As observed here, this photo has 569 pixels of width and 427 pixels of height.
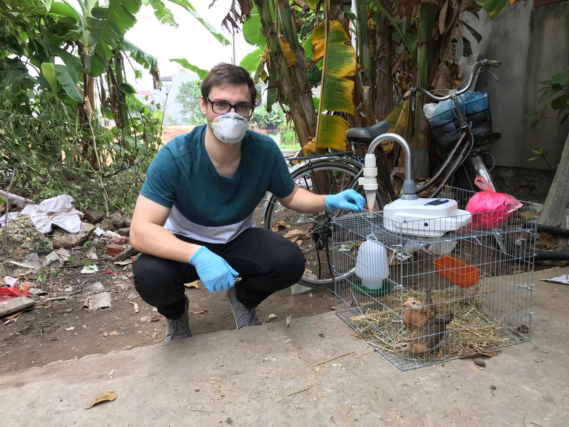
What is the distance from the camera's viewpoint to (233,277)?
5.90 ft

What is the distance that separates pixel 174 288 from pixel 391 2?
3.13 metres

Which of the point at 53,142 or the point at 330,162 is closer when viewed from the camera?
the point at 330,162

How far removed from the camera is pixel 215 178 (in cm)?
195

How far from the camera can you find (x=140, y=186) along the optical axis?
4.37 m

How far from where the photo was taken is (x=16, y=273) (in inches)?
122

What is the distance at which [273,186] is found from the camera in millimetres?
2207

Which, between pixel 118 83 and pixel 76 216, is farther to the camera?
pixel 118 83

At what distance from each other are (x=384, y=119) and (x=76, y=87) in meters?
3.14

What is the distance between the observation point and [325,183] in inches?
124

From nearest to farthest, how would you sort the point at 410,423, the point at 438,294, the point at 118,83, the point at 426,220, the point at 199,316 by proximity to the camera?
the point at 410,423
the point at 426,220
the point at 438,294
the point at 199,316
the point at 118,83

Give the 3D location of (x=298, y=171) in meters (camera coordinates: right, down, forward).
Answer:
(0.10, -0.28, 2.84)

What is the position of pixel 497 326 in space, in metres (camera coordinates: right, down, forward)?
(1.00, 0.53, 1.98)

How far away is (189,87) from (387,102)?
7.86 meters

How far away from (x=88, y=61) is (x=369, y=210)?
3.98 metres

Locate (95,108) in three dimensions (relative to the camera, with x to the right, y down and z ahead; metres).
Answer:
(-2.40, -1.34, 5.36)

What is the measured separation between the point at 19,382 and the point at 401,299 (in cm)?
161

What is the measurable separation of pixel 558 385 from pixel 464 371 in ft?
1.07

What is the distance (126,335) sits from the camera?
2484 mm

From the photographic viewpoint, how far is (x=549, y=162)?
3486 millimetres

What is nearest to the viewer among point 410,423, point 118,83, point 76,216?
point 410,423

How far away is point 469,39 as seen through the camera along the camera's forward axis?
4148 millimetres

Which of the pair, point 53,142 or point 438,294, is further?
point 53,142
